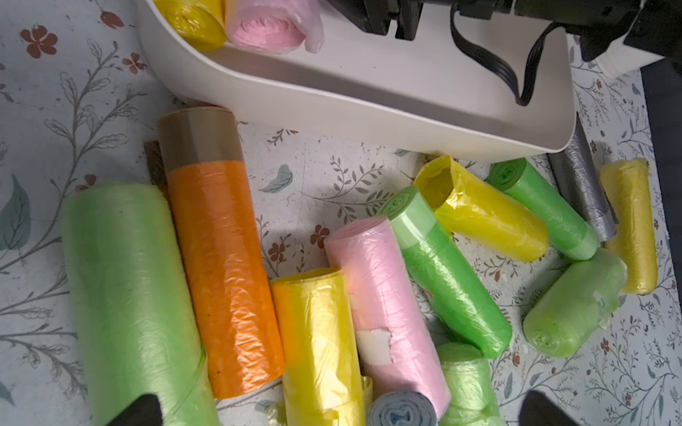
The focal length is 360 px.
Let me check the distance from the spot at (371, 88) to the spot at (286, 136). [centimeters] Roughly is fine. around 9 centimeters
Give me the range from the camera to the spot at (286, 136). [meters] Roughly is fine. around 0.26 meters
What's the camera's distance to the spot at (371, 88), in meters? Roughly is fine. around 0.31 meters
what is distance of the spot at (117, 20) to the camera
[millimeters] around 214 millimeters
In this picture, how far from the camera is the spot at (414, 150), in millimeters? around 312 millimeters
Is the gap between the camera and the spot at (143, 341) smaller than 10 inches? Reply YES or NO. YES
